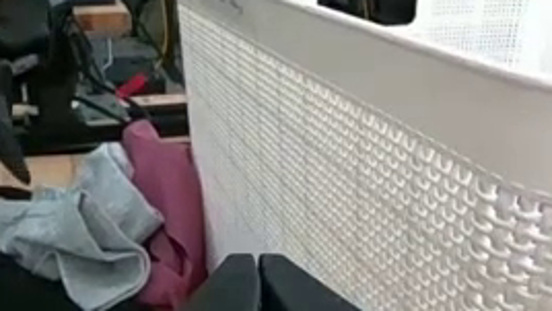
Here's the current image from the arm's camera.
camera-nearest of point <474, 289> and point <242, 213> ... point <474, 289>
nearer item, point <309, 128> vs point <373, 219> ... point <373, 219>
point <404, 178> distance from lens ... 19.3 centimeters
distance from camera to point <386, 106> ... 19.5 centimeters
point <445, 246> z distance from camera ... 18.1 centimeters
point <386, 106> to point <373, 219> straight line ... 3.9 centimeters
